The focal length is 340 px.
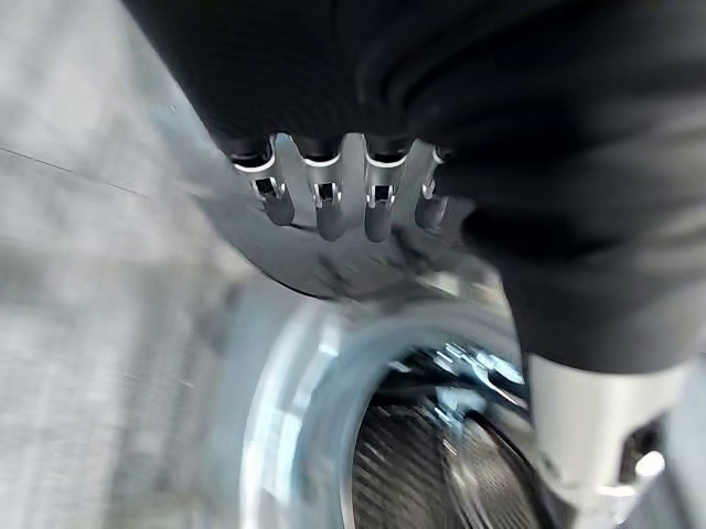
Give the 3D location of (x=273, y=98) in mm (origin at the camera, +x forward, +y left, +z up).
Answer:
(70, 18, 38)

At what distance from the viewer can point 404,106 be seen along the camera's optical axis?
63mm

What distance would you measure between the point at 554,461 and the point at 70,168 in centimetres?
61.3

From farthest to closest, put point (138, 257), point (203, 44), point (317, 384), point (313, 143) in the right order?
point (138, 257) > point (317, 384) > point (313, 143) > point (203, 44)

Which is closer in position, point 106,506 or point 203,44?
point 203,44

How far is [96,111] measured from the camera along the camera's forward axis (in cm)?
48.7

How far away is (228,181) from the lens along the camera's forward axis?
1.055 feet

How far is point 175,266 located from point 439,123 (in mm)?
563

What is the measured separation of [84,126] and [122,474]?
0.478 m

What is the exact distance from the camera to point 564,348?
2.52 inches

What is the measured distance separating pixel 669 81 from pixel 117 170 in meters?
0.619

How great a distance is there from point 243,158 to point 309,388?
1.074ft

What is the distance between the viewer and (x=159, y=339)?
510 mm

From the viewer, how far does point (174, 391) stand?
0.513 meters

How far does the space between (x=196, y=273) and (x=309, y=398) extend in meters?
0.296

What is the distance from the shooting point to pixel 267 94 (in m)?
0.069

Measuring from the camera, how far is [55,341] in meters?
0.440

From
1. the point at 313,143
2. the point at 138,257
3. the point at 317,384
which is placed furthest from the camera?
the point at 138,257

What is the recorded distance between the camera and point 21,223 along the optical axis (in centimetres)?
43.4

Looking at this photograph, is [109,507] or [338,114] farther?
[109,507]

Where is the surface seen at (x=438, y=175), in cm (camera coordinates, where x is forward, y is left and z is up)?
(6.9, -1.6, 2.2)

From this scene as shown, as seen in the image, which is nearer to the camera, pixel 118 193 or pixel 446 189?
pixel 446 189

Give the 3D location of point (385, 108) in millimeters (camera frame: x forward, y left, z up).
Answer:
(67, -5, 34)
